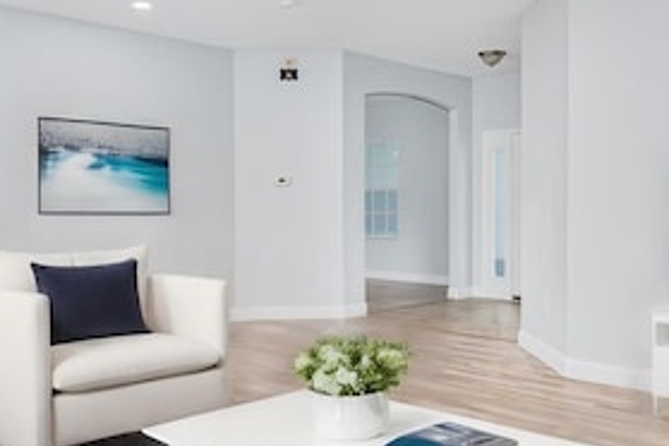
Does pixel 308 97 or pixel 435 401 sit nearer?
pixel 435 401

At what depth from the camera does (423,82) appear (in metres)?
8.17

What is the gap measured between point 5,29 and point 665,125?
4.50 metres

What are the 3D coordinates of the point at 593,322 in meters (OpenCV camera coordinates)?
(1.57, 0.61, 4.60)

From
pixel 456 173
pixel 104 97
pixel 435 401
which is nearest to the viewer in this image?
pixel 435 401

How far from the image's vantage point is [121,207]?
6.18 metres

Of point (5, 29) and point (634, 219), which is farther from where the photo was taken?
point (5, 29)

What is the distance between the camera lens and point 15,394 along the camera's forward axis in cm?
290

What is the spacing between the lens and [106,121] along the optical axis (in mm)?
6031

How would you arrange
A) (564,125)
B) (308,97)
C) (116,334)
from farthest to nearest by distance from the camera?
1. (308,97)
2. (564,125)
3. (116,334)

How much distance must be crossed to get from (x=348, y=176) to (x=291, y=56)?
1.27 metres

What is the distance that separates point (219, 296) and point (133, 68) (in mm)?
3414

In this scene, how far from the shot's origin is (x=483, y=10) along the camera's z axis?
5.76 metres

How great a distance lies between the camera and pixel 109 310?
11.0 ft

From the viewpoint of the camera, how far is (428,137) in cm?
1018

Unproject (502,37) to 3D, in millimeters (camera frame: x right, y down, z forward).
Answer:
(1478, -1646, 6658)

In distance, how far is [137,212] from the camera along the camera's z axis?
629 cm

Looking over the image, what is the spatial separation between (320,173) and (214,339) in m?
3.92

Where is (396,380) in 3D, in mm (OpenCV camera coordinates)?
(178, 455, 2174)

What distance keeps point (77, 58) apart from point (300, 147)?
2.23m

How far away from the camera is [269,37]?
6.55 metres

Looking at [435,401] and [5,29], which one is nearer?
[435,401]

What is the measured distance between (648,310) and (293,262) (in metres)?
3.60
